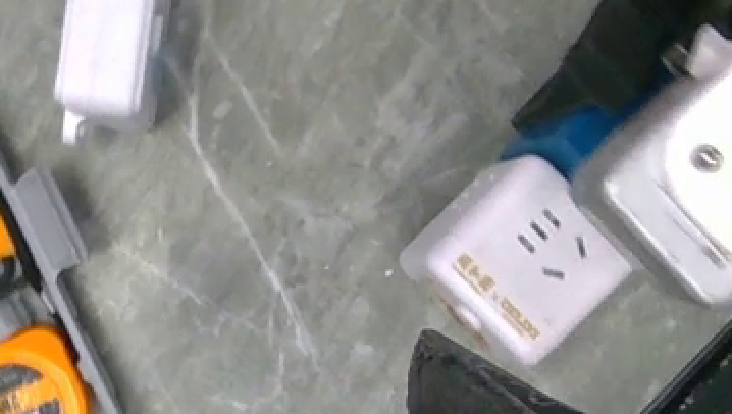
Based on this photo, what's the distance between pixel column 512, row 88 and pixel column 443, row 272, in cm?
10.2
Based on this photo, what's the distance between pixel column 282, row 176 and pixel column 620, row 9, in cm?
15.0
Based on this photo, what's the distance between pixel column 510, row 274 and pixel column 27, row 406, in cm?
19.6
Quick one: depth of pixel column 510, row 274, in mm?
328
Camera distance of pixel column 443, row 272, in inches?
12.8
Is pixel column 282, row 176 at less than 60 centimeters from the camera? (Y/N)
Y
